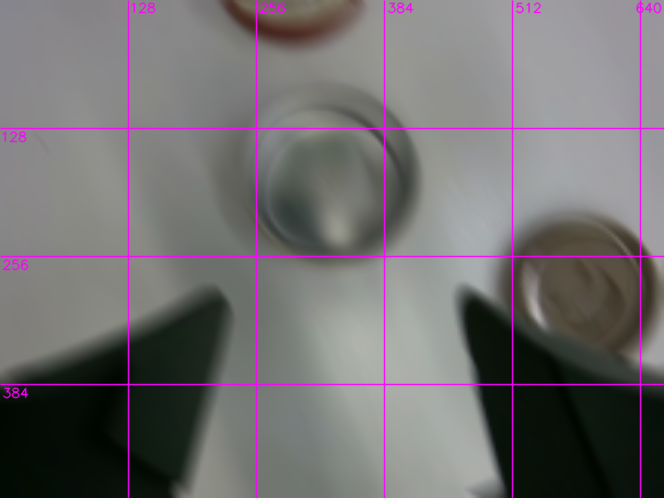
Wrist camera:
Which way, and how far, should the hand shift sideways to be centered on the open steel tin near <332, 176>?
0.006 m to the left
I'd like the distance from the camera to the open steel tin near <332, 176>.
0.297 m
